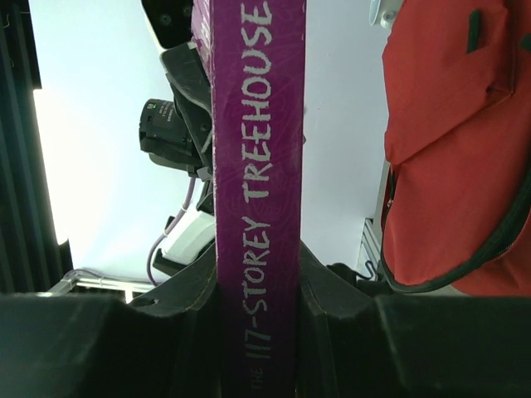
Prompt: Quick check: fingertips to the backpack at (456, 224), along the approach axis, how far, in centimeters? Round it.
Response: about 8 cm

Prompt: Which side would I find the backpack at (456, 224) on relative to my fingers, left or right?
Response: right

Prompt: Fingertips to the purple book at (255, 64), what's the distance, in centimeters? Round it.
Response: about 9 cm

